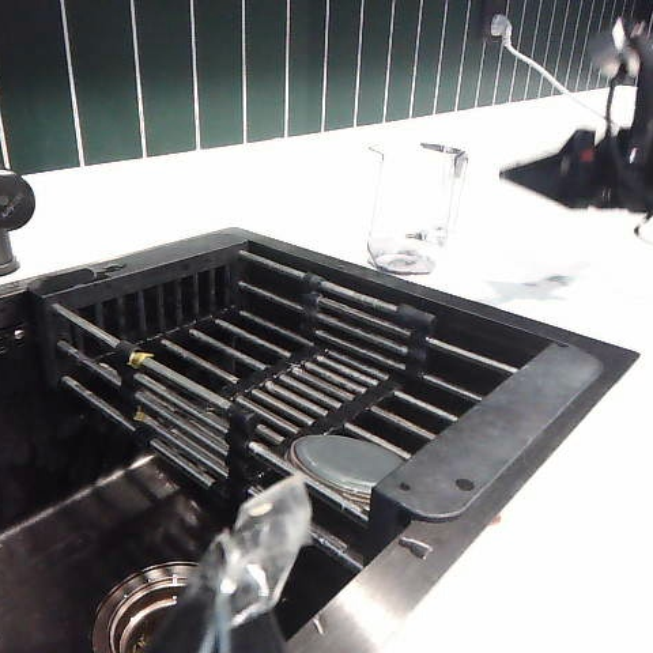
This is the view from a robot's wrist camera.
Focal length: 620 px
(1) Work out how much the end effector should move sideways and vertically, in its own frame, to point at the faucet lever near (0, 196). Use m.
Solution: To line the gripper up with the faucet lever near (0, 196) in its own frame, it should move 0.195 m left and 0.051 m down.
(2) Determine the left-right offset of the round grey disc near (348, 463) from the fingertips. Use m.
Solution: The left/right displacement of the round grey disc near (348, 463) relative to the tool tip is 0.045 m right.
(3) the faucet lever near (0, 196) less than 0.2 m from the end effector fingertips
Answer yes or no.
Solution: No
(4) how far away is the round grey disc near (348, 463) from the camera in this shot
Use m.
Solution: The depth at the round grey disc near (348, 463) is 0.374 m.
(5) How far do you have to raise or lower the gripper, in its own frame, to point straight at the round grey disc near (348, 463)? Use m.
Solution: In the gripper frame, the vertical correction needed to align with the round grey disc near (348, 463) is 0.174 m down.
